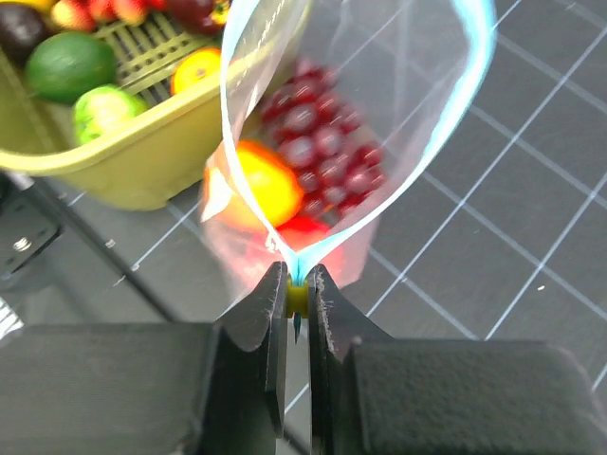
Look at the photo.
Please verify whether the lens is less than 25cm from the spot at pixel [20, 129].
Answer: No.
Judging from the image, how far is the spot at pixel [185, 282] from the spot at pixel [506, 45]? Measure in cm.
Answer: Approx. 48.0cm.
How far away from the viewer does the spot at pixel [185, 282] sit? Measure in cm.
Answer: Approx. 38.3cm.
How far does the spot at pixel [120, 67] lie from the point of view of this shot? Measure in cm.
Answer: Approx. 42.4cm.
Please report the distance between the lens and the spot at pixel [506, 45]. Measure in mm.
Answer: Approx. 462mm.
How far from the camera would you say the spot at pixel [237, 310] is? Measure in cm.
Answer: Approx. 9.1cm.
